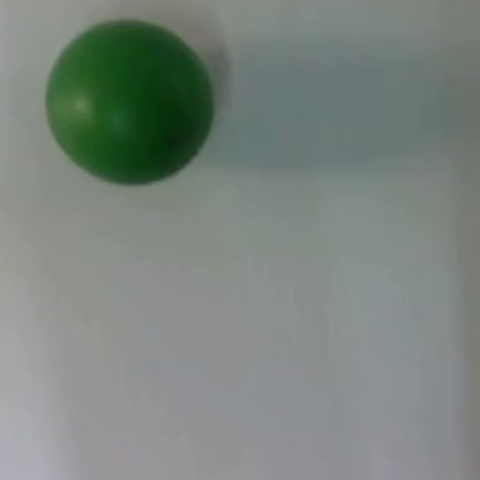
- width of the green ball: 43 millimeters
- depth reading for the green ball: 197 millimeters
